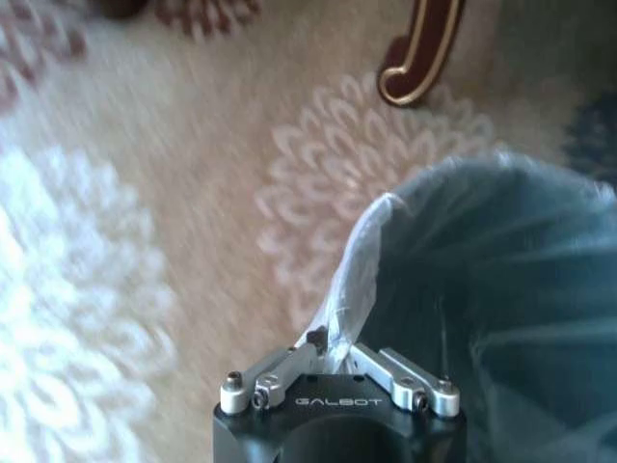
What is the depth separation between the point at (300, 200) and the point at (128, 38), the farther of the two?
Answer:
0.110 m
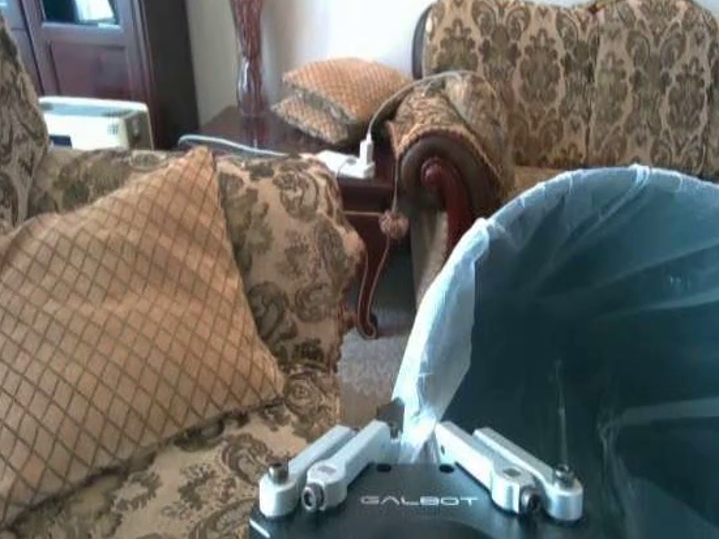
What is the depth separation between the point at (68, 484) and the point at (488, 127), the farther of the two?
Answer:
0.771 m
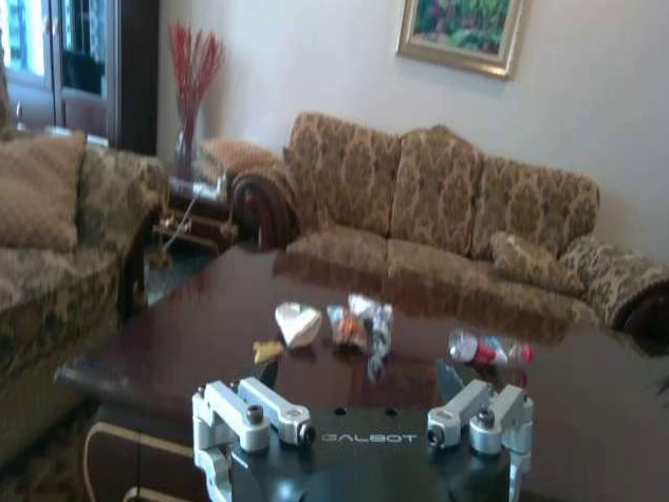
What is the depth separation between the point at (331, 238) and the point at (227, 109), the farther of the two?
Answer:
0.735 m
